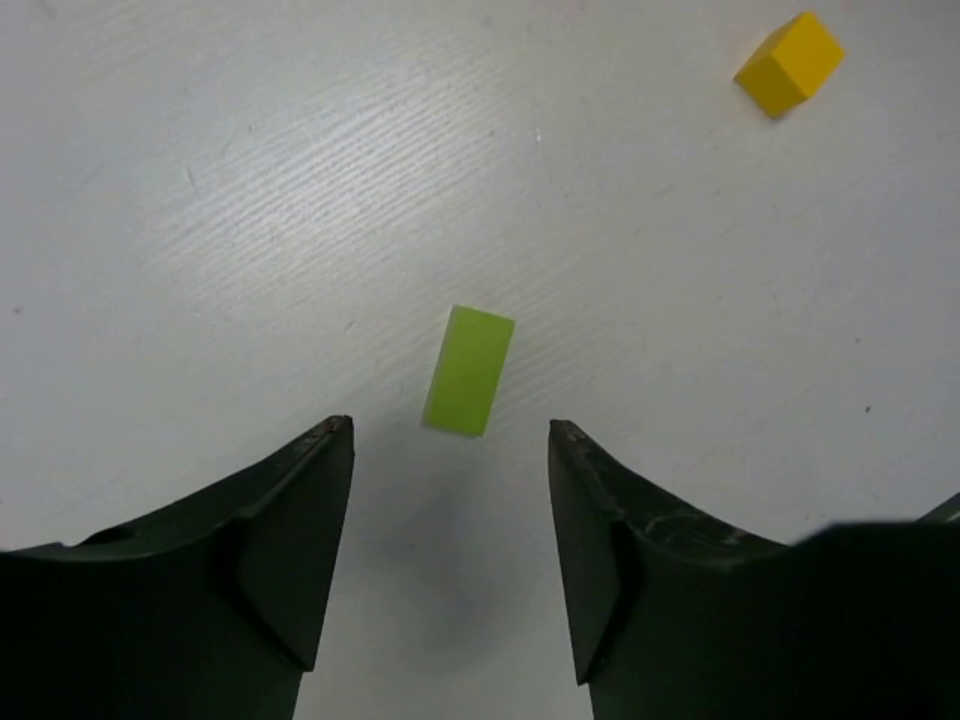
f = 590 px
If you kept only the pixel columns with index below width / 2, would the yellow cube at (795, 60) still be visible?
(1) yes
(2) no
2
In a mirror-image copy of the picture, is the yellow cube at (795, 60) farther left than the lime green block at (477, 336)?
(1) yes
(2) no
1
